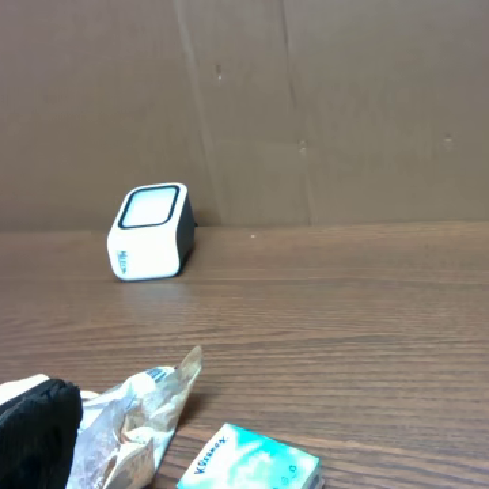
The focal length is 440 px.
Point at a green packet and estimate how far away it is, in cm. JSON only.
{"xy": [243, 461], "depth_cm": 26.5}
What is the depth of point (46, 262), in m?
0.654
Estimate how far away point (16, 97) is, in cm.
69.5
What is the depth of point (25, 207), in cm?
79.9
